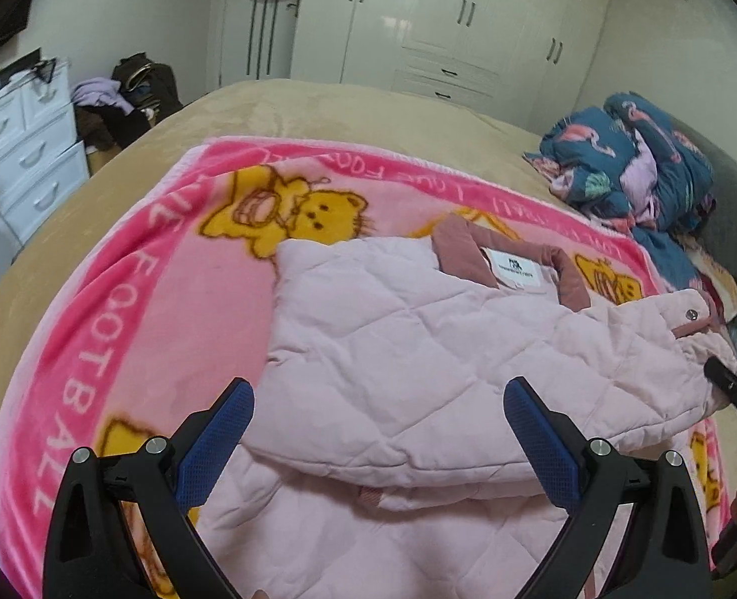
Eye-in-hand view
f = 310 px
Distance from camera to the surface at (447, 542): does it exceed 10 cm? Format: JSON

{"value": true}

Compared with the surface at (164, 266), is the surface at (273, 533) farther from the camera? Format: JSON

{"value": false}

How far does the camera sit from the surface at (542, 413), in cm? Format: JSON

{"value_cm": 8.3}

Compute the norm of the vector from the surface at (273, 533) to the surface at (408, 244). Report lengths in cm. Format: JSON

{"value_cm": 30.6}

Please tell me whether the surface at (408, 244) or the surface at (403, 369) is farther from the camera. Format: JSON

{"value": "surface at (408, 244)"}

